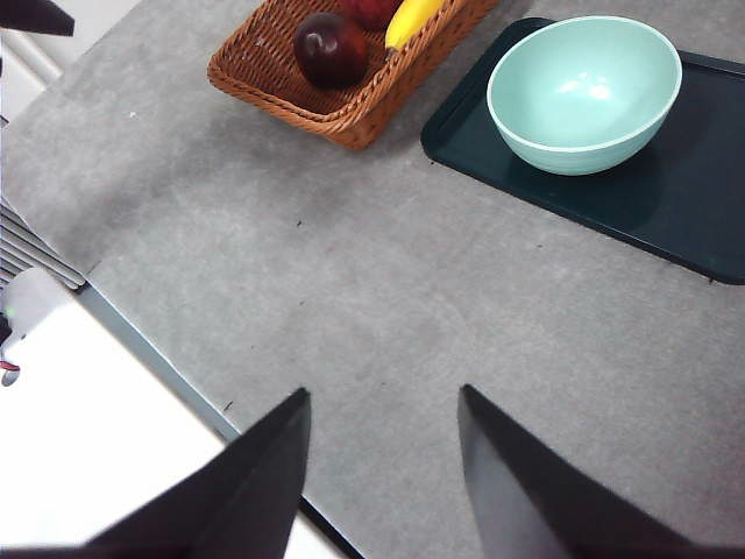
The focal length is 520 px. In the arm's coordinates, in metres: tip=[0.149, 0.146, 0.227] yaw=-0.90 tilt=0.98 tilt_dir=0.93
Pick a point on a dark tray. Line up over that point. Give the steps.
Dark tray: pixel (673, 200)
Spot straight below the gripper: (513, 525)
Error right in the picture ≈ 0.128 m
Error up in the picture ≈ 0.189 m
Picture right, in the arm's axes = (cos(yaw), sin(yaw)) = (cos(-0.90), sin(-0.90)) = (0.622, -0.783)
Picture up, in the arm's axes = (-sin(yaw), cos(yaw)) = (0.783, 0.622)
Move = error right * picture right + error up * picture up = 0.128 * (0.622, -0.783) + 0.189 * (0.783, 0.622) = (0.228, 0.017) m
Goal = tip + move = (0.149, 0.146) + (0.228, 0.017) = (0.377, 0.163) m
Length of the move = sqrt(0.228^2 + 0.017^2) = 0.229 m
Lined up to begin with (within 0.02 m)? 0.229 >= 0.02, so no
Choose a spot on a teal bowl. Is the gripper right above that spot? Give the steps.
Teal bowl: pixel (583, 92)
Spot straight below the gripper: (513, 525)
Error right in the picture ≈ 0.091 m
Error up in the picture ≈ 0.294 m
Picture right, in the arm's axes = (cos(yaw), sin(yaw)) = (cos(-0.90), sin(-0.90)) = (0.622, -0.783)
Picture up, in the arm's axes = (-sin(yaw), cos(yaw)) = (0.783, 0.622)
Move = error right * picture right + error up * picture up = 0.091 * (0.622, -0.783) + 0.294 * (0.783, 0.622) = (0.287, 0.112) m
Goal = tip + move = (0.149, 0.146) + (0.287, 0.112) = (0.436, 0.258) m
Length of the move = sqrt(0.287^2 + 0.112^2) = 0.308 m
Lined up (within 0.02 m)? 0.308 >= 0.02, so no
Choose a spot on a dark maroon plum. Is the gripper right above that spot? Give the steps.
Dark maroon plum: pixel (330, 47)
Spot straight below the gripper: (513, 525)
Error right in the picture ≈ -0.100 m
Error up in the picture ≈ 0.370 m
Picture right, in the arm's axes = (cos(yaw), sin(yaw)) = (cos(-0.90), sin(-0.90)) = (0.622, -0.783)
Picture up, in the arm's axes = (-sin(yaw), cos(yaw)) = (0.783, 0.622)
Move = error right * picture right + error up * picture up = -0.100 * (0.622, -0.783) + 0.370 * (0.783, 0.622) = (0.228, 0.308) m
Goal = tip + move = (0.149, 0.146) + (0.228, 0.308) = (0.377, 0.454) m
Length of the move = sqrt(0.228^2 + 0.308^2) = 0.383 m
Lined up (within 0.02 m)? 0.383 >= 0.02, so no
